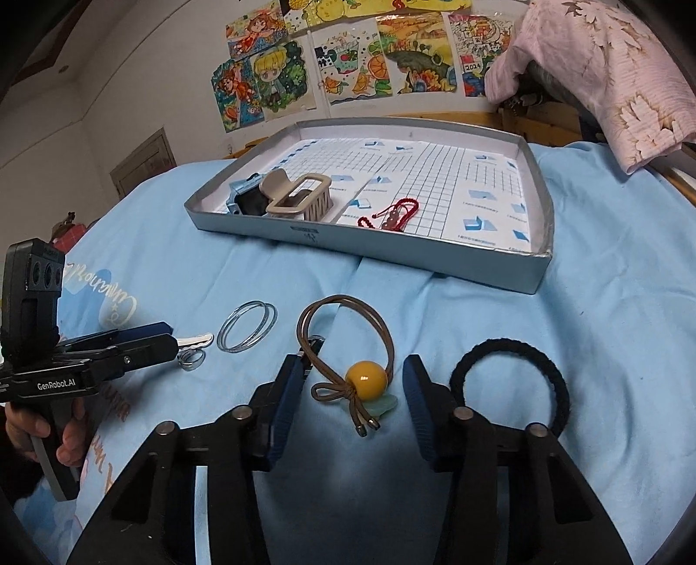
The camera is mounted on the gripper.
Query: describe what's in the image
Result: A gripper's two dark jaws reach over a blue cloth with hair ties, thin silver-coloured rings and a shallow box holding small items, with another handheld gripper at left and colourful drawings on the wall behind.
Query: Are the camera and point (x=324, y=307) less than 30 centimetres apart? Answer yes or no.
Result: yes
Query: For this image, is the camera closer to the yellow bead at pixel (x=367, y=380) or not, when compared with the grey tray at pixel (x=435, y=267)? Answer yes or no.
Result: yes
Query: What's the z-distance of point (x=295, y=253) from the camera?
Result: Close to 21.0 centimetres.
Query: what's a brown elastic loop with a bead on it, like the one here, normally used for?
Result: It's normally used for tying back hair.
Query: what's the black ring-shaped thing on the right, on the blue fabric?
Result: a black braided hair tie or bracelet
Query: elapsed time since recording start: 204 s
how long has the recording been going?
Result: It has been going for 204 seconds.
Query: Which of point (x=486, y=394) and point (x=182, y=151) is at the greater distance from the camera?
Result: Point (x=182, y=151) is further.
